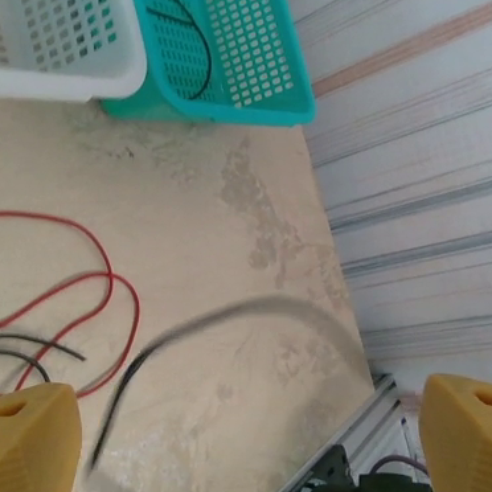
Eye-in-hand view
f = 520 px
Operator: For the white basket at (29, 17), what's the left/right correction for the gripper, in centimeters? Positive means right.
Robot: -17.5
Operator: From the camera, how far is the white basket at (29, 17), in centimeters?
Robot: 41.5
